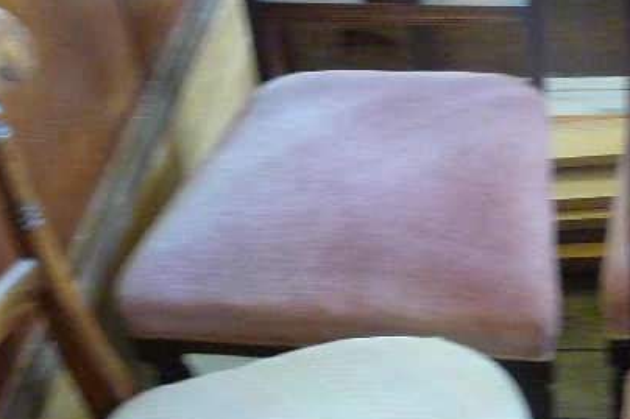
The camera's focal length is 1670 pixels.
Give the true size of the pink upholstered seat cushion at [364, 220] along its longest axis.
Maybe 0.40 meters.
